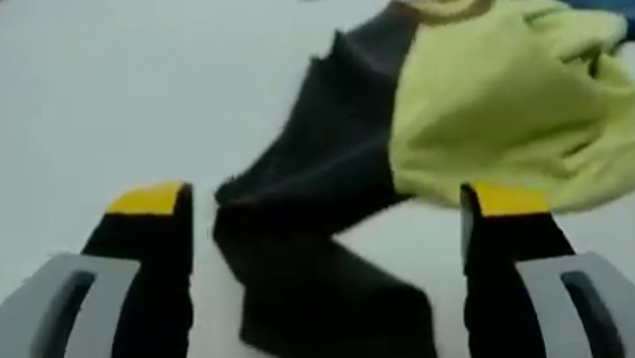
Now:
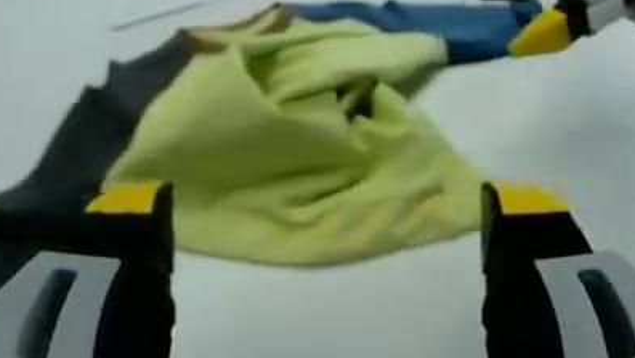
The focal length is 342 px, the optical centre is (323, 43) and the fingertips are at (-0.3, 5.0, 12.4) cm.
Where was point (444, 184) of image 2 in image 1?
out of view
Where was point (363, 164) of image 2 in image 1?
[598, 121]
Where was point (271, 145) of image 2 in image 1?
[549, 103]
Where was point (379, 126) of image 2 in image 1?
[611, 86]
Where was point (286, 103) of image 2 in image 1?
[564, 64]
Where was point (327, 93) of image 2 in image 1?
[578, 58]
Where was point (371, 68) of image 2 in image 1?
[599, 37]
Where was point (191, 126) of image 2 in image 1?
[493, 86]
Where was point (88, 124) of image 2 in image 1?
[331, 95]
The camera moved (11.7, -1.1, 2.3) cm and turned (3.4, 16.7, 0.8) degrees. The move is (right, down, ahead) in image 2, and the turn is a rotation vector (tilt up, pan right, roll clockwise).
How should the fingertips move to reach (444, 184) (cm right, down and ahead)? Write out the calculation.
Match in image 1: out of view, so can't triangulate
Depth ≈ 19.7 cm
Right of the camera ≈ 7.8 cm
Down from the camera ≈ 9.1 cm
From the fingertips = (right, down, depth) - fingertips = (7.8, 9.1, 19.7) - (-0.3, 5.0, 12.4) = (8.1, 4.1, 7.3) cm
If I closed now, would that point be between the fingertips? no
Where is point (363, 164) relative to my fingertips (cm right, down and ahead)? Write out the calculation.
Match in image 1: (598, 121)
Lens distortion: too large to triangulate
Depth ≈ 20.0 cm
Right of the camera ≈ 2.5 cm
Down from the camera ≈ 7.5 cm
From the fingertips = (right, down, depth) - fingertips = (2.5, 7.5, 20.0) - (-0.3, 5.0, 12.4) = (2.8, 2.5, 7.6) cm
If I closed now, would that point be between the fingertips? no
